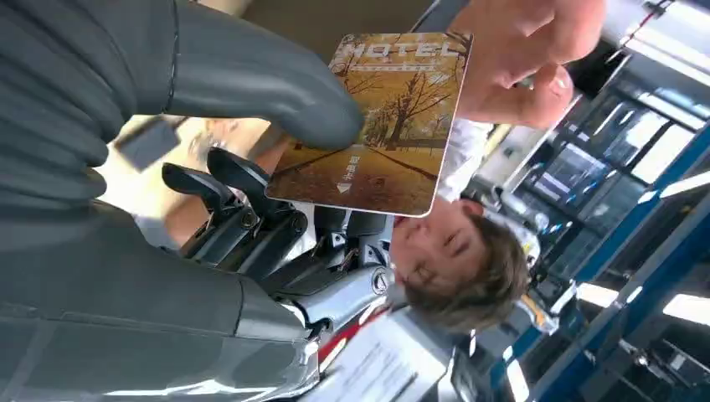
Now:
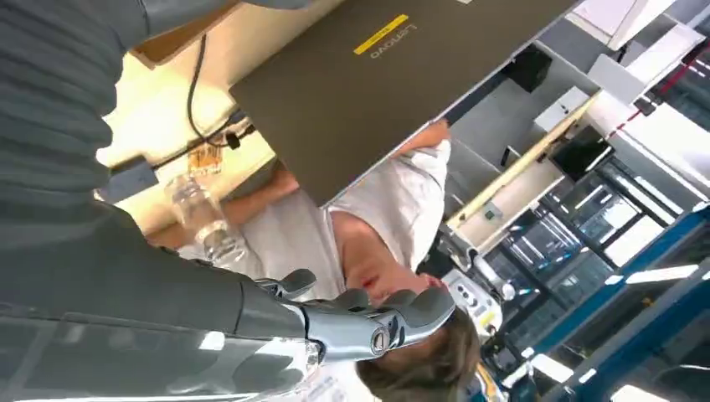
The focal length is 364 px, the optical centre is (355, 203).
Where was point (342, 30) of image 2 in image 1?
out of view
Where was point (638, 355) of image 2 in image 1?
[684, 265]
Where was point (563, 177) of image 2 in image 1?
[577, 100]
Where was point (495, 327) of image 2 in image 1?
[534, 258]
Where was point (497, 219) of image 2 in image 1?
[517, 154]
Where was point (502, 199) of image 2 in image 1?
[518, 134]
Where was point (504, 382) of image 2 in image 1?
[552, 309]
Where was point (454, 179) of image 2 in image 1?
hidden
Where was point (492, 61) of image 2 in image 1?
out of view
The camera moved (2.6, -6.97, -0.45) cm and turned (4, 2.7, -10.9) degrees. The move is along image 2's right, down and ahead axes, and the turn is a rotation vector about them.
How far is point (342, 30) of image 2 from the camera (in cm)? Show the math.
In image 1: out of view, so can't triangulate
Depth by eye ≈ 44.8 cm
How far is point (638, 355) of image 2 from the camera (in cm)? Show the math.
In image 1: (684, 265)
Lens distortion: small
With the camera's turn undone = (684, 265) rotated by (-4, -2.7, 10.9) degrees = (641, 347)
Parallax in y = 347 - 355 = -8 px, too small to triangulate
Depth by eye ≈ 308.7 cm
